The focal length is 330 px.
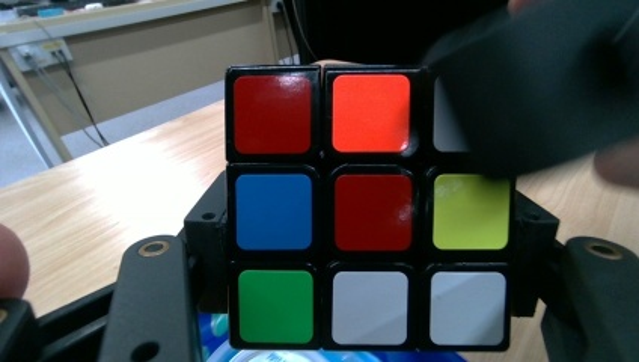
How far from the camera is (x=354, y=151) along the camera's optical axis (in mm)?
64

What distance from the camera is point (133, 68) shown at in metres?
1.404

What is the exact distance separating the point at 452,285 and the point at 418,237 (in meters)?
0.012

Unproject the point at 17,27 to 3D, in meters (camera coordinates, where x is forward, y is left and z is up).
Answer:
(1.111, 1.029, 0.522)

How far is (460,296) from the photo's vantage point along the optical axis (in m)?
0.066

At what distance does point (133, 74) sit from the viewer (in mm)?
1411

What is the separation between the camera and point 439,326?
6.8 centimetres

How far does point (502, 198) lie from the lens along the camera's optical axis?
0.214 feet

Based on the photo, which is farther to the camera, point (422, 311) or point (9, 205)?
point (9, 205)

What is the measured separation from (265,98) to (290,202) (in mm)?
21

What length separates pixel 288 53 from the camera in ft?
6.383

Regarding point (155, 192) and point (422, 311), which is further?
point (155, 192)

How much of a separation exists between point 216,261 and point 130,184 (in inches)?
13.36

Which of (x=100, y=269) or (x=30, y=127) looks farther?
(x=30, y=127)

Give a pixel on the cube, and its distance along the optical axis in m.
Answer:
(369, 219), 0.067 m

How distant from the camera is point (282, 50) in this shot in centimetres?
190.5

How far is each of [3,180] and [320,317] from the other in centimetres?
240.3

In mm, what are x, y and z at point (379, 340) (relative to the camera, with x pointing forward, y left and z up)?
(70, -13, -34)
